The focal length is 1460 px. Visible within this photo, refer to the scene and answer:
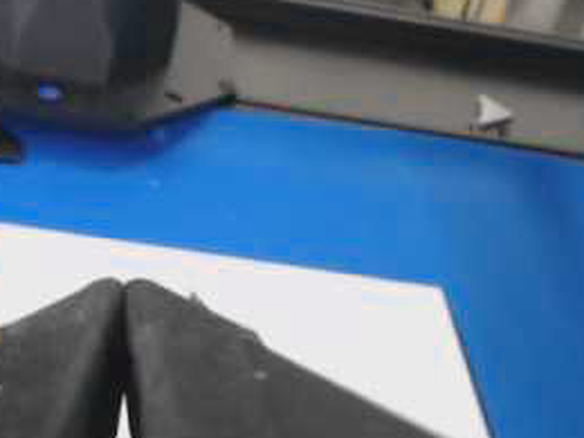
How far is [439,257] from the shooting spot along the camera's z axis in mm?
747

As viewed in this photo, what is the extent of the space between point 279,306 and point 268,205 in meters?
0.094

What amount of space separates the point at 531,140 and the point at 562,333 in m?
0.208

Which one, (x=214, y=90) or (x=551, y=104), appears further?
(x=551, y=104)

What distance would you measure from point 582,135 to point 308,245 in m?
0.264

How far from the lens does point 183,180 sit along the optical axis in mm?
755

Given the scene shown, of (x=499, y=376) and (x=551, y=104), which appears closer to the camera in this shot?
(x=499, y=376)

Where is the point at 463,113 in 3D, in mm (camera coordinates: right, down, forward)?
(104, -64, 905)

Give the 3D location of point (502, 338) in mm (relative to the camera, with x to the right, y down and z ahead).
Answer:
(97, 56, 694)

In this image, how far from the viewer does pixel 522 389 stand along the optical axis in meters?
0.660

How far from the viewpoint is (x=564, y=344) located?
70.3 centimetres

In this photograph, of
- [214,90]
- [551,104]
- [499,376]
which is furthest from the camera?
[551,104]

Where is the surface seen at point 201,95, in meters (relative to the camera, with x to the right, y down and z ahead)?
(-0.049, -0.067, 0.789)

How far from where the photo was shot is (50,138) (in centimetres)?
75.9

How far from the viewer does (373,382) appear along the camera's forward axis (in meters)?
0.637

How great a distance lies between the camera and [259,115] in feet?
2.764

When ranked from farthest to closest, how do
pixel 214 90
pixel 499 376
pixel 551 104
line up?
pixel 551 104 > pixel 214 90 > pixel 499 376

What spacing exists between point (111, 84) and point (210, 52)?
10.6cm

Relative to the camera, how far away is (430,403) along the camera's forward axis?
2.080 feet

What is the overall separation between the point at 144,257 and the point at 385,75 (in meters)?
0.298

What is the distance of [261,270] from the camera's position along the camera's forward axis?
0.695 meters

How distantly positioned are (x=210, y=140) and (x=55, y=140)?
9.0 cm
